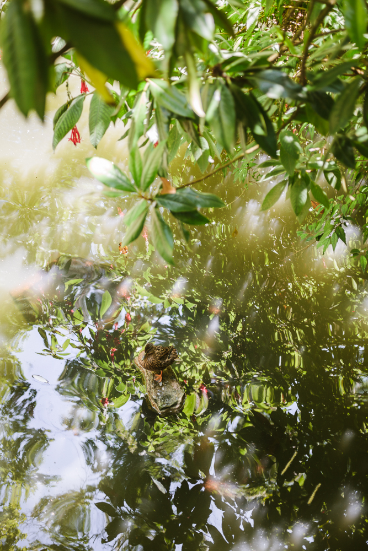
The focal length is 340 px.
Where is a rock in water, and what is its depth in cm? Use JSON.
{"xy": [163, 392], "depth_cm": 236.2}
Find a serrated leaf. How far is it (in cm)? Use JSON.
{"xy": [162, 236], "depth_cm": 81.2}
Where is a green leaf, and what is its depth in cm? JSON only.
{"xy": [223, 117], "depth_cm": 70.5}
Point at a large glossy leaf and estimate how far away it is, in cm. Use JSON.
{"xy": [255, 120], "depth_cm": 72.7}
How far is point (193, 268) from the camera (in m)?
3.031
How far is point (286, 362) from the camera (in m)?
2.606
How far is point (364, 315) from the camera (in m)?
2.734
